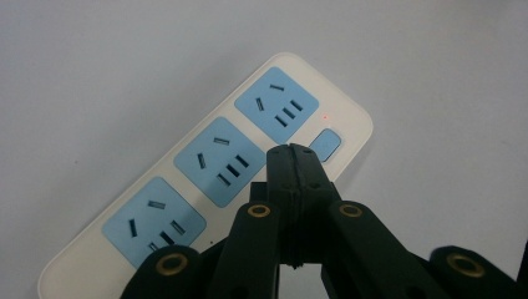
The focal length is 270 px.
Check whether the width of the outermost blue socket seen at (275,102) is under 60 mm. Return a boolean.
True
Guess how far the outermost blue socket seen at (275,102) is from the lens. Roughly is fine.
Its depth is about 144 mm.
